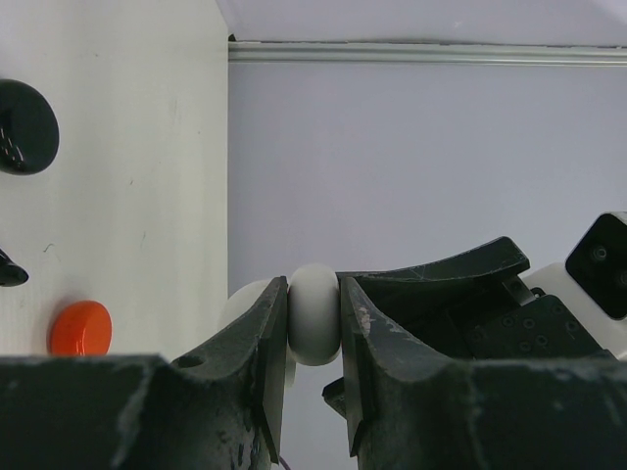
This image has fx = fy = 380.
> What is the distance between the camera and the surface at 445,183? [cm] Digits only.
80.2
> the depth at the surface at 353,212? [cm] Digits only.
80.6
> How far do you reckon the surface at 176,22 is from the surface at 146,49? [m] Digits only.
0.107
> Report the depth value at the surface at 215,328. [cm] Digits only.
65.4
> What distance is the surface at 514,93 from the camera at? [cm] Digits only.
79.4
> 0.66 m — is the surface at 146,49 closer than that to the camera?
Yep
